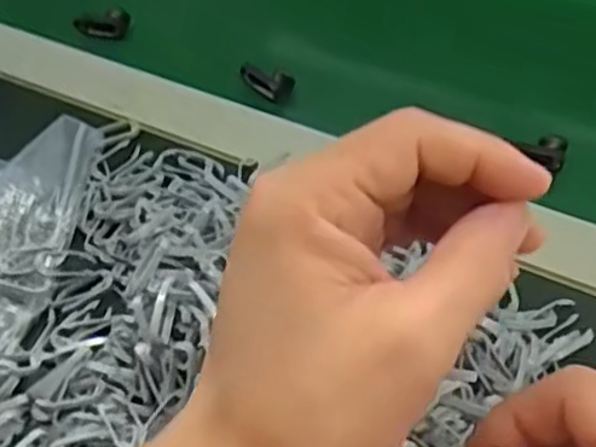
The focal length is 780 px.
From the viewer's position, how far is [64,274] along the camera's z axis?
38.7cm

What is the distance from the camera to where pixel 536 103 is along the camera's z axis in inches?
47.16

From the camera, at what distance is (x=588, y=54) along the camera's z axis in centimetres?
118.3

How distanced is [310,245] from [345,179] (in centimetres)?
2.2

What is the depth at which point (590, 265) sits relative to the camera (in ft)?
1.259

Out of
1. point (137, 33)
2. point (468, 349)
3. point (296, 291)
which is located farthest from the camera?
point (137, 33)

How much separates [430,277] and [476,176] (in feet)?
0.120

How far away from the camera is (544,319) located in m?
0.357

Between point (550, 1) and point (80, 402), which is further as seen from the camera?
point (550, 1)

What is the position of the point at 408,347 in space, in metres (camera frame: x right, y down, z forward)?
(0.029, 0.033, 0.202)

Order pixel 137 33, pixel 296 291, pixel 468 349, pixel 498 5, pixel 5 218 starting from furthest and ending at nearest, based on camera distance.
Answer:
pixel 498 5
pixel 137 33
pixel 5 218
pixel 468 349
pixel 296 291

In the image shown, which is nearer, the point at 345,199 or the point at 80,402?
the point at 345,199

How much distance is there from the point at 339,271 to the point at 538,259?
206 mm

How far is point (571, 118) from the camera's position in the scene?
1238 millimetres

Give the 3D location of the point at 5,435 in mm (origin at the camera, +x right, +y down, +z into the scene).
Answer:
(-126, 92, 342)

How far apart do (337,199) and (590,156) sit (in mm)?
1115

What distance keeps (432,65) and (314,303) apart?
0.953m

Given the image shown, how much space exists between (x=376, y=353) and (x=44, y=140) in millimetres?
285

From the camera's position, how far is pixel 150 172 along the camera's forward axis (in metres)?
0.437

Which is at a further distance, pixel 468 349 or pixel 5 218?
pixel 5 218

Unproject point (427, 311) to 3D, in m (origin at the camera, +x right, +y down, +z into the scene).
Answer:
(0.034, 0.023, 0.205)

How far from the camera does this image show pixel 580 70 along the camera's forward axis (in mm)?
1193

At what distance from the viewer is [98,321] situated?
0.377 m
